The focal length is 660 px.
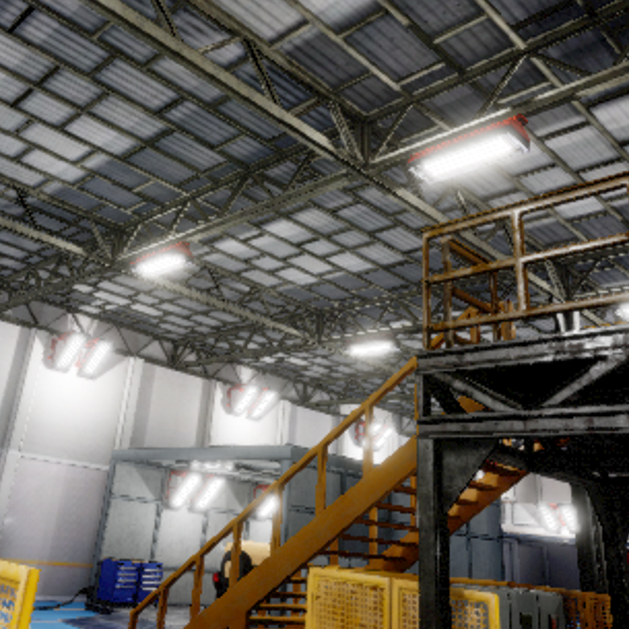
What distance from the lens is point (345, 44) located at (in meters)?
9.33

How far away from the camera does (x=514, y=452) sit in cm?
754

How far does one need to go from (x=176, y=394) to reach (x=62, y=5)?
18767 mm

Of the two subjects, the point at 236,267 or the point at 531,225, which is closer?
the point at 531,225

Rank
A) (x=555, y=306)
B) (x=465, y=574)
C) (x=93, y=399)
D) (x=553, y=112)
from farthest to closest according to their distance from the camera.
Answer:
(x=93, y=399) → (x=465, y=574) → (x=553, y=112) → (x=555, y=306)

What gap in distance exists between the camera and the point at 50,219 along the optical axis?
15918 millimetres

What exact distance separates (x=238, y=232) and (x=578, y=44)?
8.91 meters

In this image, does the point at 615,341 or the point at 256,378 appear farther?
the point at 256,378

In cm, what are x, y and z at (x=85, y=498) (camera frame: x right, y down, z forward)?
(-779, 603, 2244)

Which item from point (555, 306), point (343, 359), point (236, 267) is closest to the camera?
point (555, 306)

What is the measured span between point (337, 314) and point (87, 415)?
9493 mm

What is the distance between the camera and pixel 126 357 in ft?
79.9

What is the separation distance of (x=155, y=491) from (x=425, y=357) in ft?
58.8

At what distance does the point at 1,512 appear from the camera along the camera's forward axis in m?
20.0

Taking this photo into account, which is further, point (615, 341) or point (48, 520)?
point (48, 520)

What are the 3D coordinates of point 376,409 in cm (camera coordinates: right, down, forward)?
(294, 462, 3543)

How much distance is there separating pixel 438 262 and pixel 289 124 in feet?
28.0

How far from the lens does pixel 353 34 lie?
9.21 meters

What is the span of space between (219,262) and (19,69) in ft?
28.2

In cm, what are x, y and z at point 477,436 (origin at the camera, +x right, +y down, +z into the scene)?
(131, 96, 587)

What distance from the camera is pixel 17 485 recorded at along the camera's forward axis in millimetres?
20718

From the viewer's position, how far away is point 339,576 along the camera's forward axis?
22.2ft

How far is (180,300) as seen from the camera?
70.1ft
